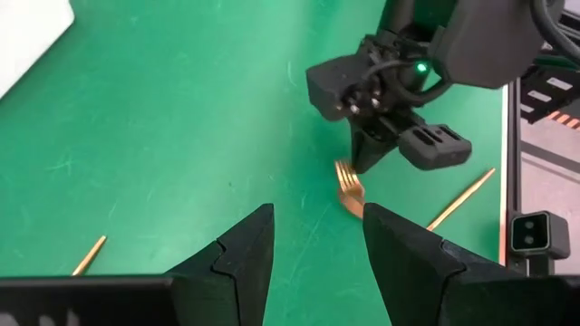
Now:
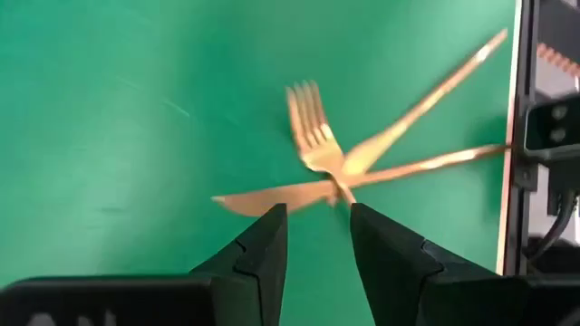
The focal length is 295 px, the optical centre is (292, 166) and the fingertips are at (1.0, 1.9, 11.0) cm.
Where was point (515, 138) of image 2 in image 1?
[507, 237]
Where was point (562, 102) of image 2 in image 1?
[530, 219]
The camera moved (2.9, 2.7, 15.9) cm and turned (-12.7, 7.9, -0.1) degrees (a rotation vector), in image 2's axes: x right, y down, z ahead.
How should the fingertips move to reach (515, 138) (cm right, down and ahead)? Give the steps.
Same point in image 1: (507, 237)
Lens distortion: small
Corrected for the turn = (507, 237) rotated by (12.7, -7.9, 0.1) degrees = (445, 168)
Shift in x = 445 − 515 = -70 px
Pixels from centre = 445 − 292 = 153 px
Depth = (focal length × move right − pixels from centre × move ahead) ÷ shift = (295 × 2.9 − 153 × 15.9) ÷ (-70) = (855.5 − 2432.7) ÷ (-70) = -1577.2 ÷ (-70) = 22.5 cm
Right of the camera ≈ 17.2 cm
Down from the camera ≈ -2.2 cm
Offset = (right, down, depth) − fingertips = (17.2, -2.2, 22.5) − (1.0, 1.9, 11.0) = (16.2, -4.1, 11.5) cm
Between the fingers? no
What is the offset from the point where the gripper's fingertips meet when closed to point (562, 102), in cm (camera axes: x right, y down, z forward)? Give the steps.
Same point in image 1: (530, 219)
Lens distortion: small
Corrected for the turn = (530, 219) rotated by (12.7, -7.9, 0.1) degrees = (467, 151)
Shift in x = 467 − 562 = -95 px
Pixels from centre = 467 − 292 = 175 px
Depth = (focal length × move right − pixels from centre × move ahead) ÷ shift = (295 × 2.9 − 175 × 15.9) ÷ (-95) = (855.5 − 2782.5) ÷ (-95) = -1927 ÷ (-95) = 20.3 cm
Right of the camera ≈ 18.8 cm
Down from the camera ≈ -4.4 cm
Offset = (right, down, depth) − fingertips = (18.8, -4.4, 20.3) − (1.0, 1.9, 11.0) = (17.8, -6.3, 9.3) cm
Between the fingers? no
